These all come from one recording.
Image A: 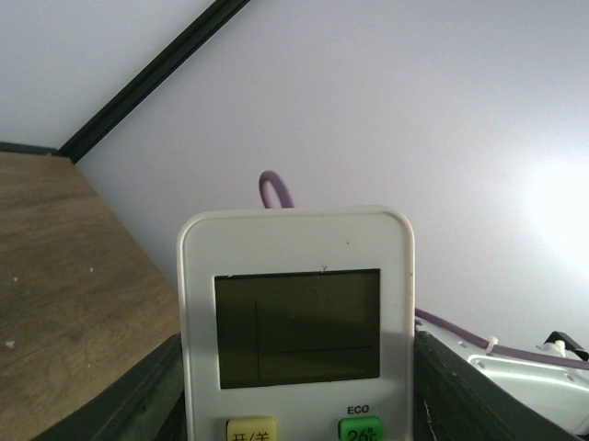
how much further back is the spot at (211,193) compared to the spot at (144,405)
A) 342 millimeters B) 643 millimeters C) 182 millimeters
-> B
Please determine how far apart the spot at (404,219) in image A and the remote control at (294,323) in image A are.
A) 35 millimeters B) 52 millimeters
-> A
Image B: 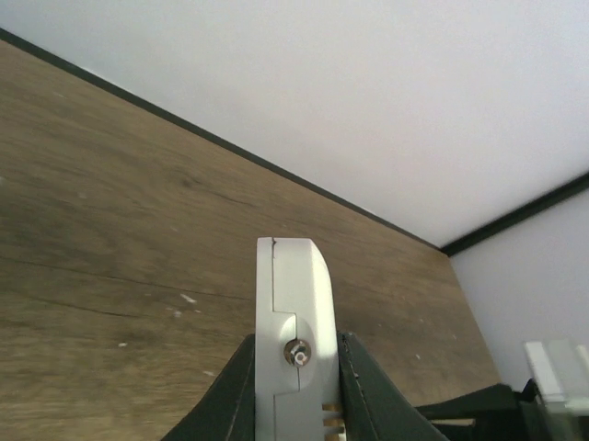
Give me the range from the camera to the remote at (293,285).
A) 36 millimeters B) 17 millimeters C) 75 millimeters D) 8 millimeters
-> C
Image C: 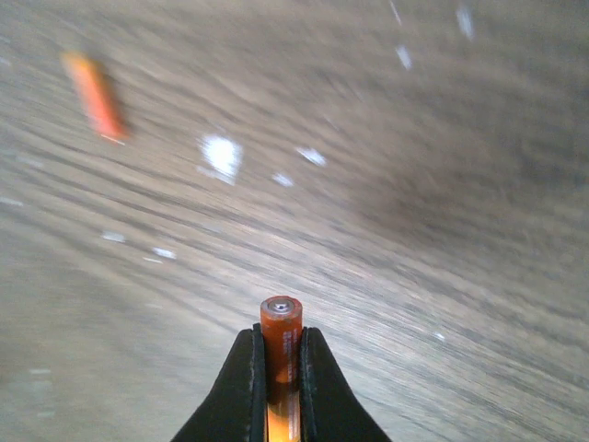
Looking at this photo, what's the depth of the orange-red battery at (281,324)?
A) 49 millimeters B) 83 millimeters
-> B
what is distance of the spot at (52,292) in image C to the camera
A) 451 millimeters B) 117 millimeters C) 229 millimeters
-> C
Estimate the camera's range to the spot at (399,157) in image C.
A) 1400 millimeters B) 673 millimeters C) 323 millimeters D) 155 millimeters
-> D
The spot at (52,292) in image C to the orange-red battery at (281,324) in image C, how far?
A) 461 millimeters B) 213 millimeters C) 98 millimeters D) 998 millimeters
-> B
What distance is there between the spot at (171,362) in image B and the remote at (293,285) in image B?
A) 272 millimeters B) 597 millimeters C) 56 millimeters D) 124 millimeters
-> A
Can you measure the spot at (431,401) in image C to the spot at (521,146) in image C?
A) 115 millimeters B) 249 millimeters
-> A
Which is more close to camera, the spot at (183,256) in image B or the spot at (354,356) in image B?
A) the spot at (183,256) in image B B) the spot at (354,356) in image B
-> B
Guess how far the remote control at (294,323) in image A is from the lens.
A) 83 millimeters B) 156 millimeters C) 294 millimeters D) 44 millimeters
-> A
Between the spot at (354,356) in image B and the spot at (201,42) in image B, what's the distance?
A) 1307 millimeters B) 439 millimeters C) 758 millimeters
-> B
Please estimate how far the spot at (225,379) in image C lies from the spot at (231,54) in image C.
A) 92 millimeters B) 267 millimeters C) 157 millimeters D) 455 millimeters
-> C
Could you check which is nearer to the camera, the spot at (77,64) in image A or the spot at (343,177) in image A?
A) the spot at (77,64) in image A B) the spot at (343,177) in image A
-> A
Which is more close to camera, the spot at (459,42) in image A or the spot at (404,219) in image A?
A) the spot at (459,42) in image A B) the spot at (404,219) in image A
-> B
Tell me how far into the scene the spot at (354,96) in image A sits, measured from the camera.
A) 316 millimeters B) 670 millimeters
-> B
